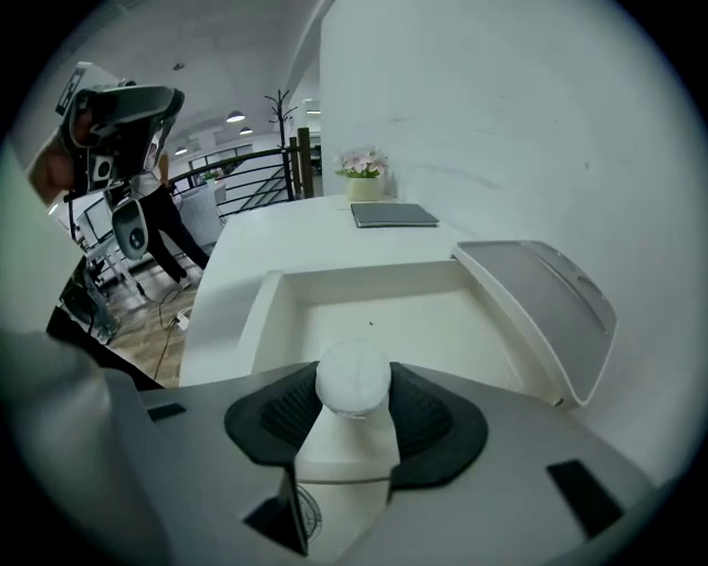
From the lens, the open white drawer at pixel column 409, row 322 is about 18.3cm away.
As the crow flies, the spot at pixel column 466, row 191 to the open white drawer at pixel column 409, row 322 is 39.6cm.
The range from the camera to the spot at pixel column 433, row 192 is 45.1cm.
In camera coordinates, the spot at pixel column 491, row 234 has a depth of 33.0cm.
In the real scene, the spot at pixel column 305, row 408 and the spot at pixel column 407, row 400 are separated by 5.9cm, point to point.
